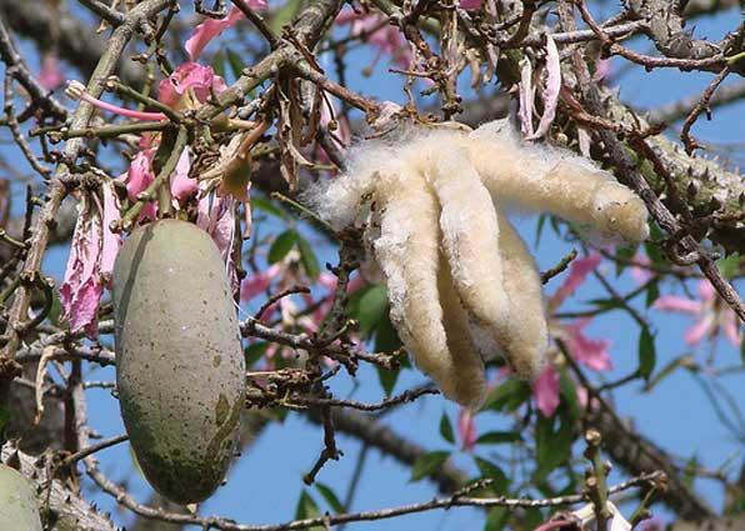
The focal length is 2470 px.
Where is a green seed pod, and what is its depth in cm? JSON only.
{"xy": [178, 357], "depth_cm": 130.1}
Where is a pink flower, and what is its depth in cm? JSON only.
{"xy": [90, 261], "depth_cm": 149.2}
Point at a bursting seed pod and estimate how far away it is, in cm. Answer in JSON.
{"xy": [469, 240], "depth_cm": 138.5}
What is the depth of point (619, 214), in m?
1.442
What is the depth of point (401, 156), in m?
1.497
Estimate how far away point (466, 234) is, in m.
1.388
